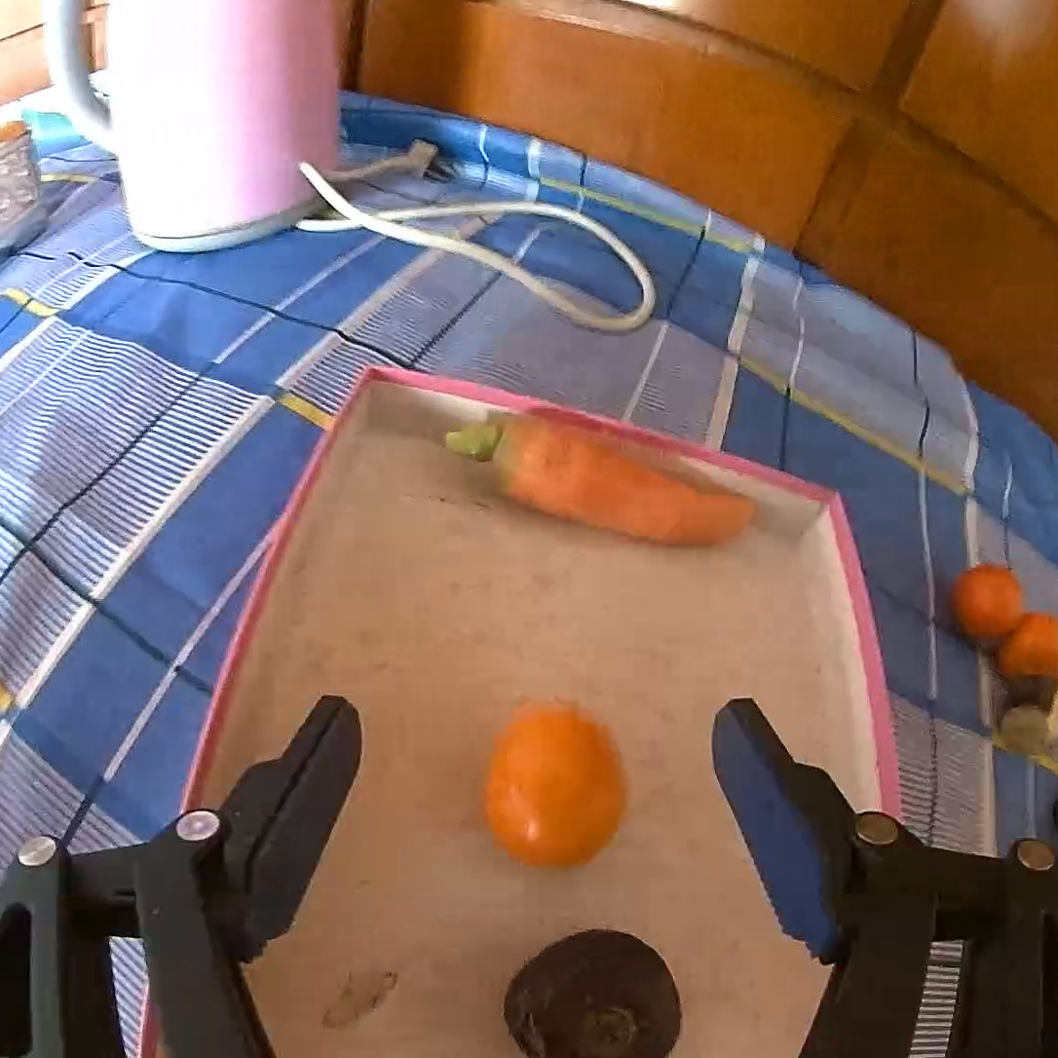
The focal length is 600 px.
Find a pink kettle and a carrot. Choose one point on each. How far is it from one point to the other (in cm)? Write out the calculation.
Pink kettle: pixel (223, 78), depth ≈ 20.7 cm
Carrot: pixel (558, 470), depth ≈ 19.1 cm
Difference across the image ≈ 27.5 cm
Depth difference = 20.7 - 19.1 = 1.6 cm
Total distance = √(difference across the image² + depth difference²) = √(27.5² + 1.6²) = 27.5 cm
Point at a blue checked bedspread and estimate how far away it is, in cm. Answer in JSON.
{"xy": [82, 611], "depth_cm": 15.4}
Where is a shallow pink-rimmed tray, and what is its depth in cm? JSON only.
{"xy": [406, 593], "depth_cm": 18.2}
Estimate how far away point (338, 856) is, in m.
0.13
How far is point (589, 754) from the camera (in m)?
0.14
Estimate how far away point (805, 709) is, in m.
0.19
